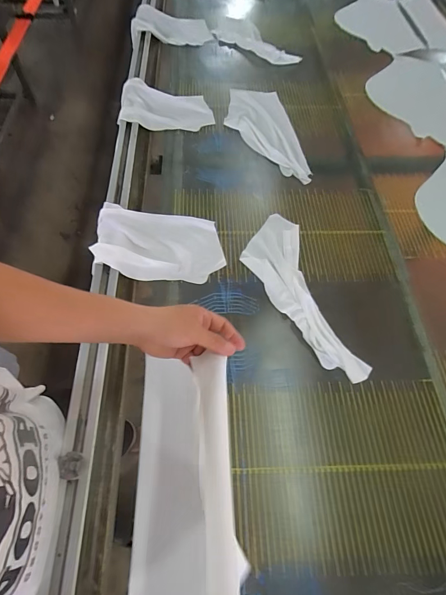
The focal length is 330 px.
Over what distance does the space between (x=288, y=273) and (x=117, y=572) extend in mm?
1164

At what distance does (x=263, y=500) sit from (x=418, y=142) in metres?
1.119

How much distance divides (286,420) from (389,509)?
0.199m

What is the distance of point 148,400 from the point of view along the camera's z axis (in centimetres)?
55.8

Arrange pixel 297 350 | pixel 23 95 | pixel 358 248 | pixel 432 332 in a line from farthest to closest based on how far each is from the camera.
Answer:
1. pixel 23 95
2. pixel 358 248
3. pixel 432 332
4. pixel 297 350

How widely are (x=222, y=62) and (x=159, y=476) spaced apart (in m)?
1.322

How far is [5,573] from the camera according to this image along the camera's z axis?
0.988ft

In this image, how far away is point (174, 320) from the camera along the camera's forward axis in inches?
16.86

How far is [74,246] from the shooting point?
1801mm

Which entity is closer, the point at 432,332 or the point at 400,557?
the point at 400,557

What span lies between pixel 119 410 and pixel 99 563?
21.4cm

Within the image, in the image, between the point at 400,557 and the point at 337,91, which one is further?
the point at 337,91

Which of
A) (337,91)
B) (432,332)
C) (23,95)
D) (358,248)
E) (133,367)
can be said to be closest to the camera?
(432,332)

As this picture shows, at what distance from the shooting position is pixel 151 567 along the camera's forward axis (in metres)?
0.465

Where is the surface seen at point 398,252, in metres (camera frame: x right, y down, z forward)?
(0.412, -0.107, 0.785)

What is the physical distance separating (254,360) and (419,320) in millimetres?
379

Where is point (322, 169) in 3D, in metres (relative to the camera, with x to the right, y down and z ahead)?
(0.290, -0.375, 0.966)

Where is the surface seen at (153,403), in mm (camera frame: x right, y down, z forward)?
(-120, 181, 556)

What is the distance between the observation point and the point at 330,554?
1.610 feet

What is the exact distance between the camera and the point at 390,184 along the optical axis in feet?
3.004

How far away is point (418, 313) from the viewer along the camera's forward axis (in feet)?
2.378

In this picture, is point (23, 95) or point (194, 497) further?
point (23, 95)

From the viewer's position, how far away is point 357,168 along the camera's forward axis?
95.8 cm
